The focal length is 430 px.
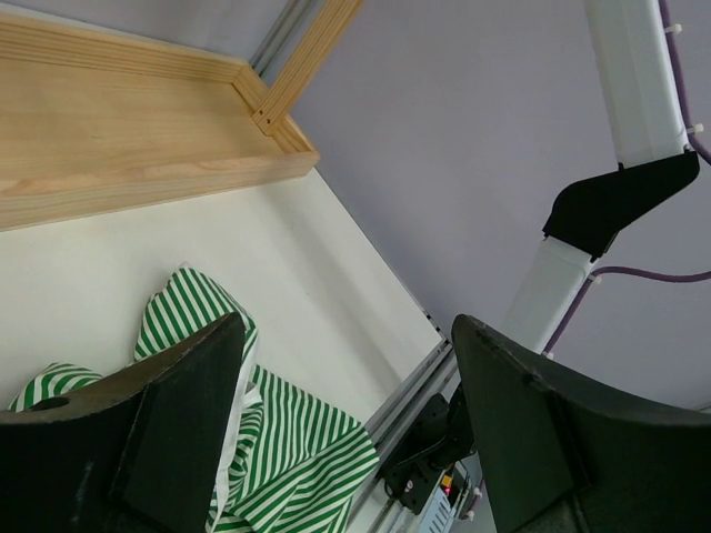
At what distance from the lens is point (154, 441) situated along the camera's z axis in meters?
0.082

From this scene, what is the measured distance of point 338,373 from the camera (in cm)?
56.9

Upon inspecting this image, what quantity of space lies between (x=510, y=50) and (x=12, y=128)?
69.4 centimetres

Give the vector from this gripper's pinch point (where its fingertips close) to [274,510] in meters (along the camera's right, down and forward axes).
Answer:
(-0.070, 0.191, 0.227)

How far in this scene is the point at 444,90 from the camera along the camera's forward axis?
0.765 meters

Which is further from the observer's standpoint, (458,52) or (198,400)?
(458,52)

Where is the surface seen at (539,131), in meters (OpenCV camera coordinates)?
(0.302, -0.231, 0.714)

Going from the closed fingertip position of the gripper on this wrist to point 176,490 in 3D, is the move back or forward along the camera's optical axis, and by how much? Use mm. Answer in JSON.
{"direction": "back", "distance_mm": 57}

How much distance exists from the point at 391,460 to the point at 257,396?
230 mm

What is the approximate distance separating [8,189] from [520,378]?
433mm

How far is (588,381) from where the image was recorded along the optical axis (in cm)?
9.0

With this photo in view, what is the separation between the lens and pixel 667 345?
2.319 feet

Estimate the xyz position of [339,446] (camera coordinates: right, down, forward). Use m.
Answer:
(-0.019, 0.189, 0.461)

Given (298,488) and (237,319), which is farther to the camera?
(298,488)

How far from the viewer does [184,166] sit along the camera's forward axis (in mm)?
519

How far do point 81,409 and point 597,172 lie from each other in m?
0.779

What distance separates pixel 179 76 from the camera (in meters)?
0.693

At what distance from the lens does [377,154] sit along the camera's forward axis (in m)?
0.854

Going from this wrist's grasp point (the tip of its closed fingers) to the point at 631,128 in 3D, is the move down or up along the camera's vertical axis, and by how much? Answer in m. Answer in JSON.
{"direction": "up", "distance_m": 0.150}

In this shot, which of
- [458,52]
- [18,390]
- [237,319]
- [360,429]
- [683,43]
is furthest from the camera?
[458,52]

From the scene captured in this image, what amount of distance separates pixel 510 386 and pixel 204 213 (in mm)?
538

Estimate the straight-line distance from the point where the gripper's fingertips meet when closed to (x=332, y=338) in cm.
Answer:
46.0

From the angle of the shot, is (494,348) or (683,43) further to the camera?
(683,43)

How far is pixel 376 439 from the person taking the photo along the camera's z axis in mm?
548

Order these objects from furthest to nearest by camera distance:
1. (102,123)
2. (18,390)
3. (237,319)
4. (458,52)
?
1. (458,52)
2. (102,123)
3. (18,390)
4. (237,319)

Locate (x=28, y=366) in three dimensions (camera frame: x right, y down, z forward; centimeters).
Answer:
(-26.2, 7.7, 34.1)

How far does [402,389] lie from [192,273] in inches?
13.98
